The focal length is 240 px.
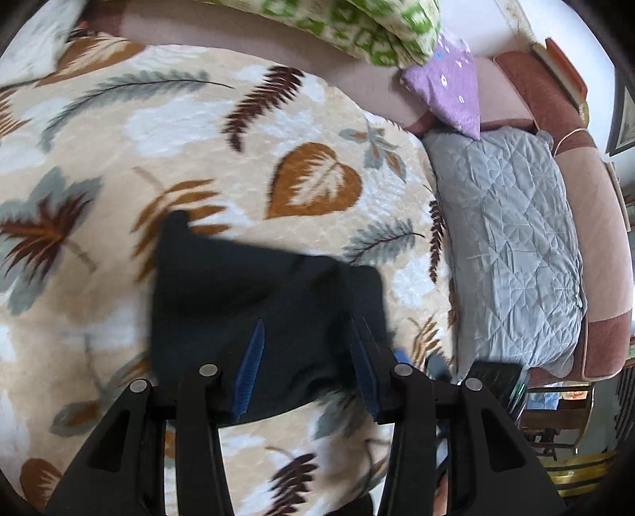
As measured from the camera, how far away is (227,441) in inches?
6.99

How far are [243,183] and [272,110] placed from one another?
0.135 metres

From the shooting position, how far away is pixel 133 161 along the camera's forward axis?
0.183m

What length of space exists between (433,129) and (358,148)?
11.46 inches

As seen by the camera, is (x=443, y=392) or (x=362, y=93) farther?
(x=362, y=93)

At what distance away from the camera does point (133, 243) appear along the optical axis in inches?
6.97

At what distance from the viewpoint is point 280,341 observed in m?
0.221

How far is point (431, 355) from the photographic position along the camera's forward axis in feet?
1.191

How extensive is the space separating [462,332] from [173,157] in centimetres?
56.6

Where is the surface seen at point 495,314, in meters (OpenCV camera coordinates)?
(0.376, 0.106, 0.364)

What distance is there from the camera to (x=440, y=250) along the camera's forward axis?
450 mm

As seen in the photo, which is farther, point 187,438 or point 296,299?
point 296,299

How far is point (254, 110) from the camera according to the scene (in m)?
0.273

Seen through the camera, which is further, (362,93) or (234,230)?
(362,93)

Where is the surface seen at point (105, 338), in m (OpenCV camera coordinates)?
(-0.165, 0.065, 0.144)

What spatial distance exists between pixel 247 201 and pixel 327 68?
30.3 centimetres

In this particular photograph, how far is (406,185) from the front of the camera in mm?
423

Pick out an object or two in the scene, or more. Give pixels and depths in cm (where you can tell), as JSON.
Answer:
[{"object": "grey quilted cushion", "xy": [507, 246], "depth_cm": 37.1}, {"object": "purple pillow", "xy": [453, 87], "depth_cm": 36.0}, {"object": "black pants", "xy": [254, 301], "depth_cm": 21.7}, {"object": "small dark stand", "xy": [495, 381], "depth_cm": 18.7}, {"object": "leaf-patterned blanket", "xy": [198, 131], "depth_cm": 22.6}, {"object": "green-patterned bolster", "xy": [349, 24]}]
